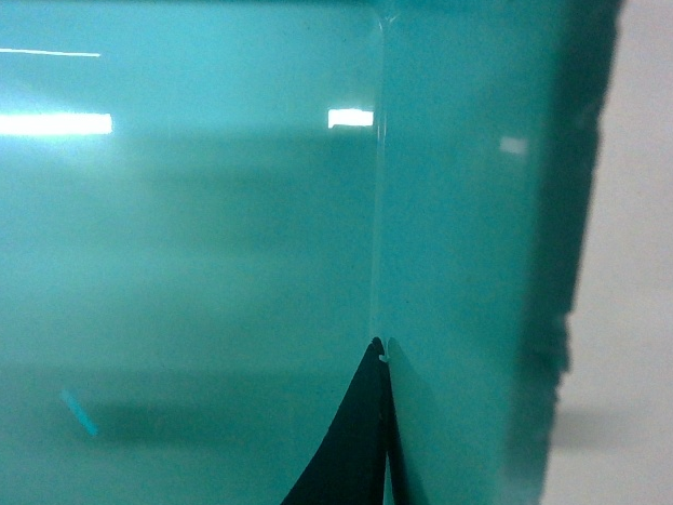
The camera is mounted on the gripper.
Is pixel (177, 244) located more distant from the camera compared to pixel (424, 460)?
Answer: Yes.
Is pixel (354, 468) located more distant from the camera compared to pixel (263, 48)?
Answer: No.
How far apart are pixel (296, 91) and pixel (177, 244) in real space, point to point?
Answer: Around 2 inches, point to point.
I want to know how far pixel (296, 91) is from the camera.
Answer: It's 5 inches away.
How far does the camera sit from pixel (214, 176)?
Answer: Roughly 5 inches.
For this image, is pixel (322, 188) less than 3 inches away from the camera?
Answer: No.
